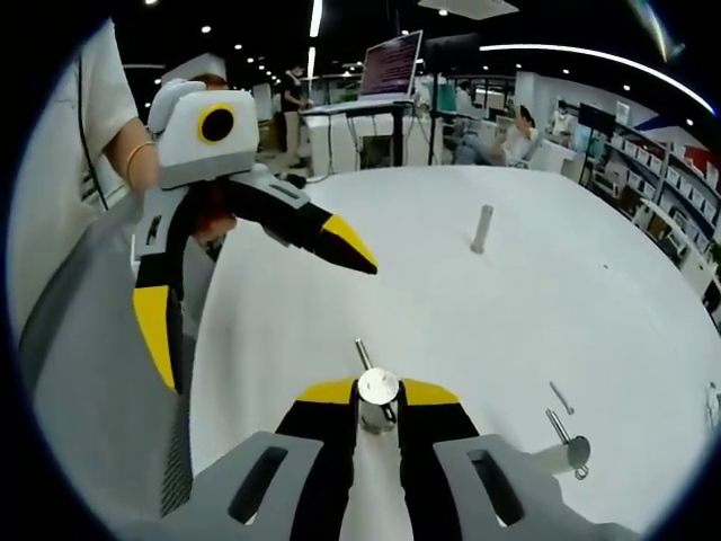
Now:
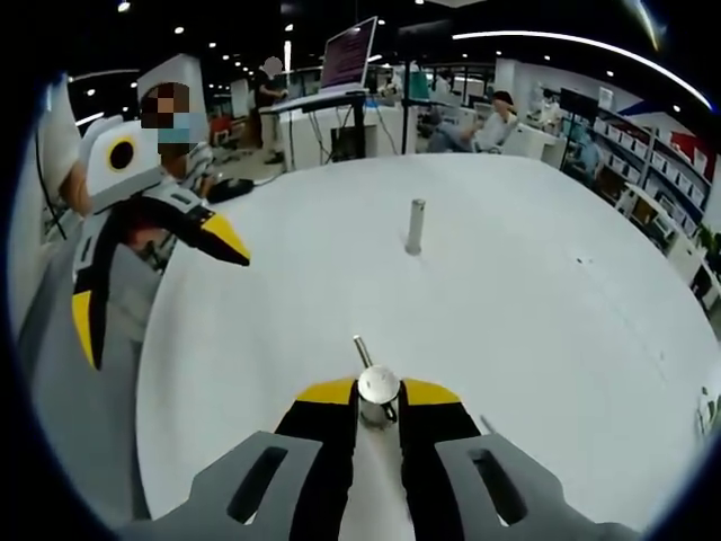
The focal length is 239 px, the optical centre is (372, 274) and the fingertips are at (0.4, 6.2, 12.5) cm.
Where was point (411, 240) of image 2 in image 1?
[477, 241]
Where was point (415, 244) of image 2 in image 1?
[479, 244]
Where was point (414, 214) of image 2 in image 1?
[483, 218]
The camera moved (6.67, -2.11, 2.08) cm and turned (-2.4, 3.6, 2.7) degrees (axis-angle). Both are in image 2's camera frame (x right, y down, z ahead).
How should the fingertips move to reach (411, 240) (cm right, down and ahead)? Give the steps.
Match in image 1: (477, 241)
Lens distortion: too large to triangulate
Depth ~ 25.7 cm
Right of the camera = (x - centre x) * depth / focal length = (411 - 372) * 25.7 / 239 = 4.2 cm
Down from the camera = (y - centre y) * depth / focal length = (240 - 274) * 25.7 / 239 = -3.7 cm
Offset = (right, down, depth) - fingertips = (4.2, -3.7, 25.7) - (0.4, 6.2, 12.5) = (3.8, -9.9, 13.2) cm
Between the fingers? no
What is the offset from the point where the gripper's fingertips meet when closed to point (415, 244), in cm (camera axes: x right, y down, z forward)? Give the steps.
Match in image 1: (479, 244)
Lens distortion: too large to triangulate
Depth ~ 25.9 cm
Right of the camera ~ 4.7 cm
Down from the camera ~ -3.4 cm
Offset = (right, down, depth) - fingertips = (4.7, -3.4, 25.9) - (0.4, 6.2, 12.5) = (4.3, -9.6, 13.4) cm
Between the fingers? no
